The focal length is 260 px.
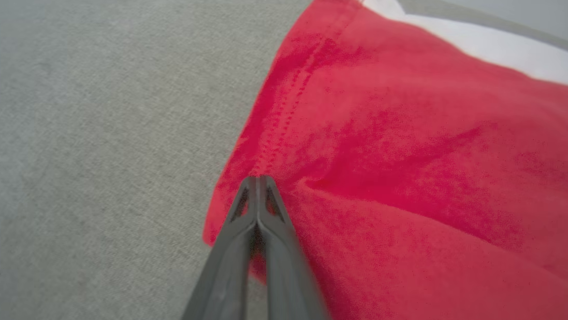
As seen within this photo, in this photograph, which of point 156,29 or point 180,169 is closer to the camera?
point 180,169

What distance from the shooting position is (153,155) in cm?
13.9

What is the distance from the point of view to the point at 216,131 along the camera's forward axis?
148mm

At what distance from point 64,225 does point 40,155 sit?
5.0cm

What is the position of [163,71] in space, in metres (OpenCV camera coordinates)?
(-0.082, -0.060, 0.167)

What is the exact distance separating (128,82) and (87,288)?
0.12m

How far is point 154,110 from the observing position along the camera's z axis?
0.500 feet

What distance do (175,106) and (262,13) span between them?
11.0 centimetres

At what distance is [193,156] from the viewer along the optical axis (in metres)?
0.14

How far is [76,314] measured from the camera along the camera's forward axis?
0.359ft

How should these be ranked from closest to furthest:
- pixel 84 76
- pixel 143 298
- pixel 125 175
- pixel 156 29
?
1. pixel 143 298
2. pixel 125 175
3. pixel 84 76
4. pixel 156 29

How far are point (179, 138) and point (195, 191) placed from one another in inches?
1.38

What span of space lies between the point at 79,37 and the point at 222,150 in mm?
160

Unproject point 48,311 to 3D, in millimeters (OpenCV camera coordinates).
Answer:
(-112, 73, 110)

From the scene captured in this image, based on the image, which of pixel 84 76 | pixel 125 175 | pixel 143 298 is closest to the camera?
pixel 143 298

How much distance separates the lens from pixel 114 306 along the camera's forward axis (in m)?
0.11

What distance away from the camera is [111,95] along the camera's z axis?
156mm

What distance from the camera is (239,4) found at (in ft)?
0.68

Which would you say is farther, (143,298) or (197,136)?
(197,136)

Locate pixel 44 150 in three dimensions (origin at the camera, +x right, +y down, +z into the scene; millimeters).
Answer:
(-144, -6, 139)

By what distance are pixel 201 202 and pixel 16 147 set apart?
0.416ft

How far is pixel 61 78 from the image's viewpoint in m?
0.16

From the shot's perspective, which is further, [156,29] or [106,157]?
[156,29]
